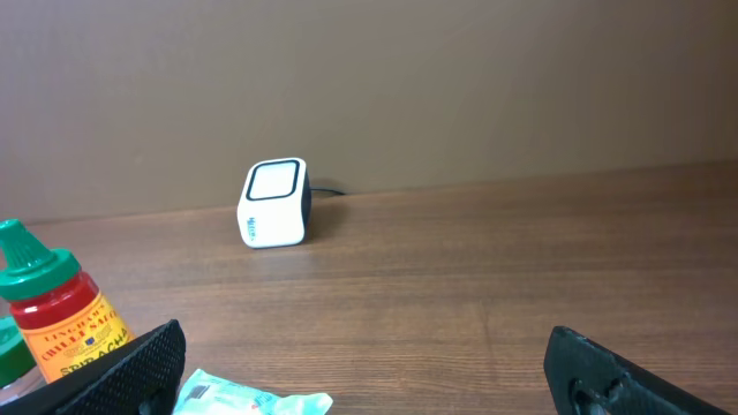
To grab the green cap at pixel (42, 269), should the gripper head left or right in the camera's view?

Left.

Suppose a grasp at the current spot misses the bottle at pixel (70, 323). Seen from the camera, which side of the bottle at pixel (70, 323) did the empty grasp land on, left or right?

Right.

